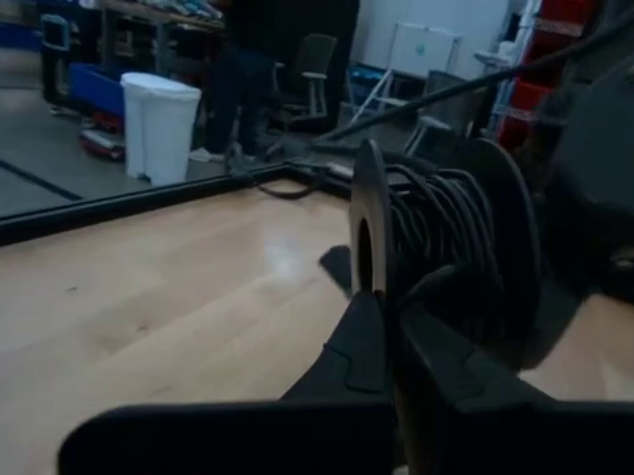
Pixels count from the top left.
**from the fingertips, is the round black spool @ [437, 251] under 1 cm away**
no

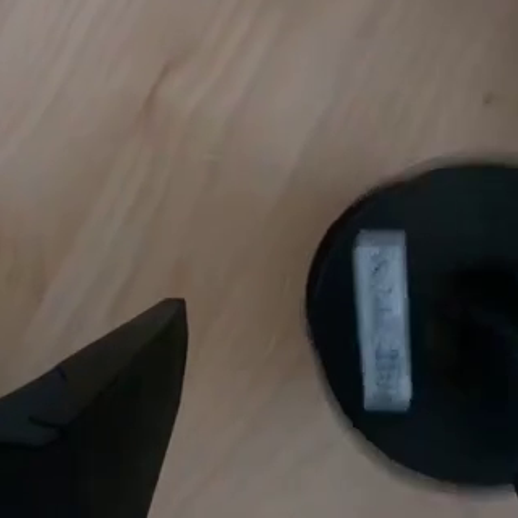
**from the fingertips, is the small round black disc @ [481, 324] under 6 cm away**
yes

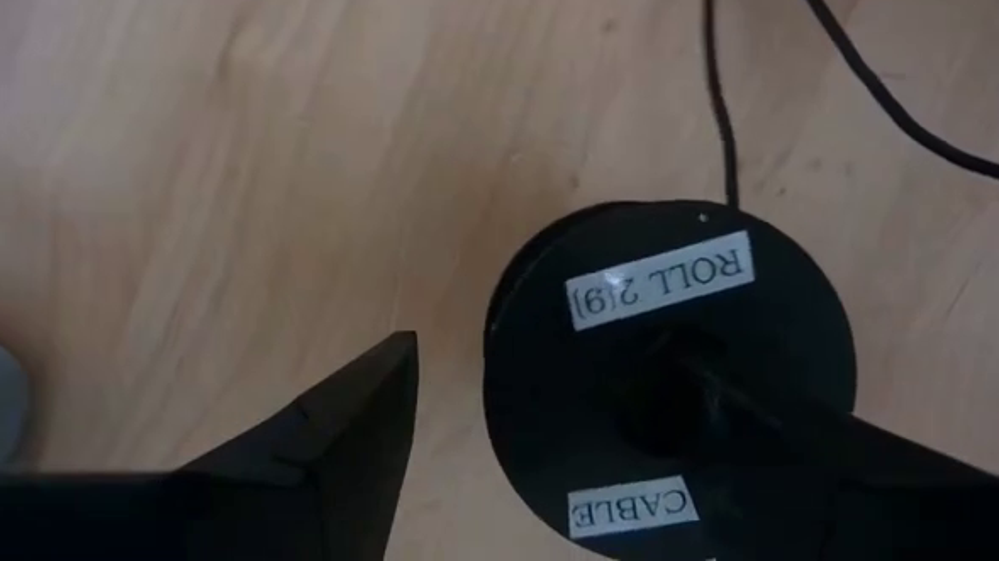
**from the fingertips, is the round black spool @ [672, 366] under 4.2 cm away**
yes

